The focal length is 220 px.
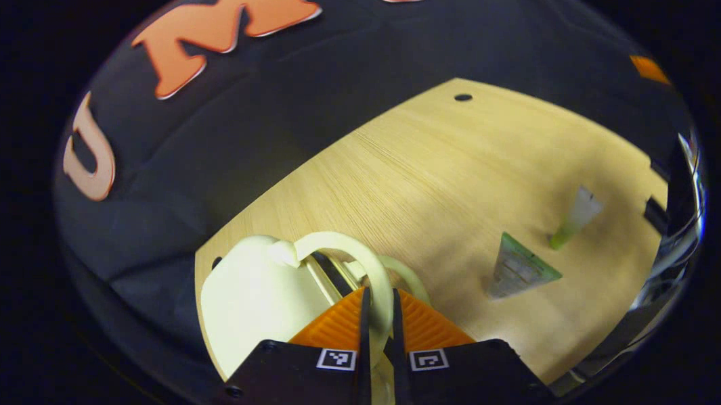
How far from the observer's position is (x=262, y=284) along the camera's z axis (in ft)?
0.52

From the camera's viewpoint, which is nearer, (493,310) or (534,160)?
(493,310)

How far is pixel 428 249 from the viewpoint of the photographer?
0.856ft

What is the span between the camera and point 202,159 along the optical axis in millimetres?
418

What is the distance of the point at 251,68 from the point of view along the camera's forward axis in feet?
1.01

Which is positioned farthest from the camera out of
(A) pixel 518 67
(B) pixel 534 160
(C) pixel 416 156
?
(A) pixel 518 67

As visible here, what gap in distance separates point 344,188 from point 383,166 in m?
0.09

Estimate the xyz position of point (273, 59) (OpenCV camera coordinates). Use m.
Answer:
(-0.181, -0.317, 0.311)

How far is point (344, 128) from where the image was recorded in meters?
0.49

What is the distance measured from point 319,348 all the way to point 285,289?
0.10 meters

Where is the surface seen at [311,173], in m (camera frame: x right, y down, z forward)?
(-0.110, -0.073, 0.472)

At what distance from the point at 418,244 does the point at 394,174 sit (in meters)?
0.15

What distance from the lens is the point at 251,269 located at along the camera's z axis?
0.17m

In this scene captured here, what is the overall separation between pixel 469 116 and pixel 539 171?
0.727 ft

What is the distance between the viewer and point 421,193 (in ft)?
1.05

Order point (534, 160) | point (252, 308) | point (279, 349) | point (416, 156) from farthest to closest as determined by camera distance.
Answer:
point (416, 156) → point (534, 160) → point (252, 308) → point (279, 349)

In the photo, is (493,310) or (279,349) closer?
(279,349)

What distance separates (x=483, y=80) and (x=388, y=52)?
0.40 m

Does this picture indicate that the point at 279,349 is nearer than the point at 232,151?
Yes

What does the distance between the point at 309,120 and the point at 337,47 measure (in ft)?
0.66

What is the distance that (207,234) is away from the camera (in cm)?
53.4

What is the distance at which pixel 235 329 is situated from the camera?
0.13 meters

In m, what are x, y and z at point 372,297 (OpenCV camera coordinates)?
(0.007, 0.073, 0.133)
